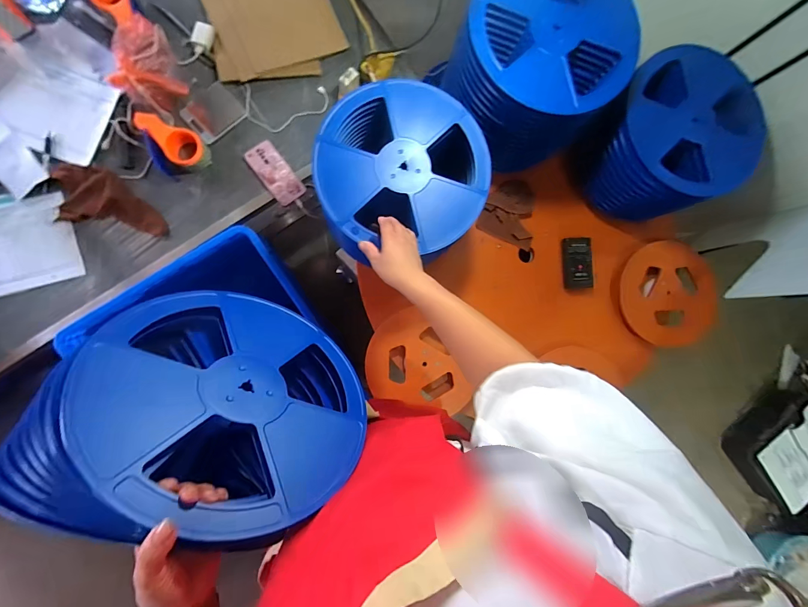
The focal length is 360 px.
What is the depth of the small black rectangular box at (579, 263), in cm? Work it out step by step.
Edge pixels: (575, 237), (578, 290)
Actual size ≈ 13.8 cm
Size in the image = √((578 − 575)² + (290 − 237)²) = 53 px
Distance = focal length × actual size / size in the image = 360 × 13.8 / 53 = 93.7 cm
